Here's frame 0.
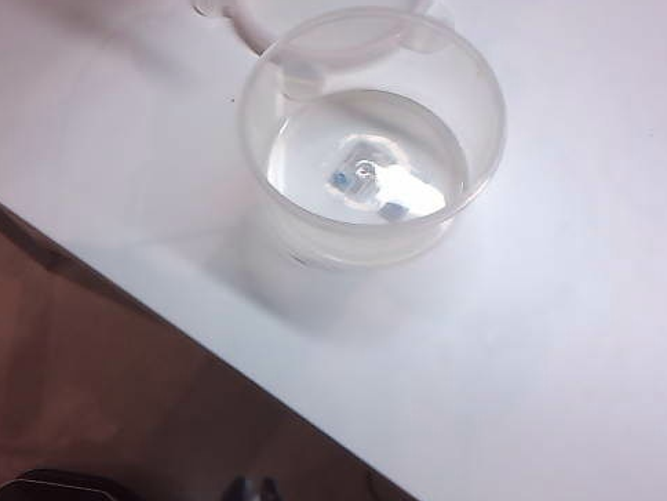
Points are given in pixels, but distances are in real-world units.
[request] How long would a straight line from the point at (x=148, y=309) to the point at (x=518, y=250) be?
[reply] 24.3 centimeters
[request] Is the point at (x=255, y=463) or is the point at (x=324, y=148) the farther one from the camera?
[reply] the point at (x=255, y=463)
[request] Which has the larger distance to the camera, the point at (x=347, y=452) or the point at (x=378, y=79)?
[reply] the point at (x=378, y=79)
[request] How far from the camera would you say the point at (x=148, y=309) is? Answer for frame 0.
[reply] 40.3 centimeters
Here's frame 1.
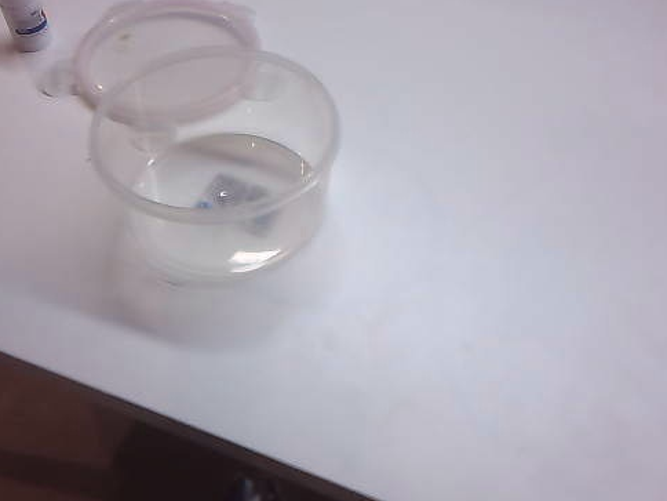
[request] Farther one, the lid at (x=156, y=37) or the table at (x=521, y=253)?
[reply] the lid
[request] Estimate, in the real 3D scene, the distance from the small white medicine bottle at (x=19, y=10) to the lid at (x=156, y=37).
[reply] 11.3 centimeters
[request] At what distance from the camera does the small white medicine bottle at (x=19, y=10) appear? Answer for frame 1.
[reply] 51.1 centimeters
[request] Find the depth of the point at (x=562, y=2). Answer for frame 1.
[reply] 61.5 centimeters
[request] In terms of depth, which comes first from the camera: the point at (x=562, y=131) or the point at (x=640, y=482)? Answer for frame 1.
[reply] the point at (x=640, y=482)
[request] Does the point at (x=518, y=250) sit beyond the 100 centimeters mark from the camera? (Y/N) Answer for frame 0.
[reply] N
